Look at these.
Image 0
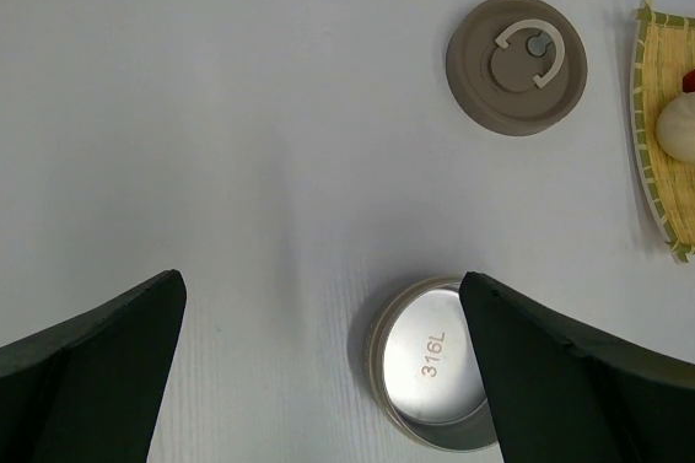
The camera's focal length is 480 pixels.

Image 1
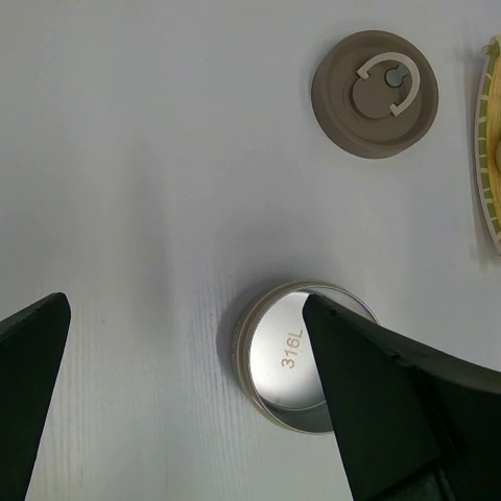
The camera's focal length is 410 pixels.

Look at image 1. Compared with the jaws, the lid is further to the right in the image.
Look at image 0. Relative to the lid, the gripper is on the left.
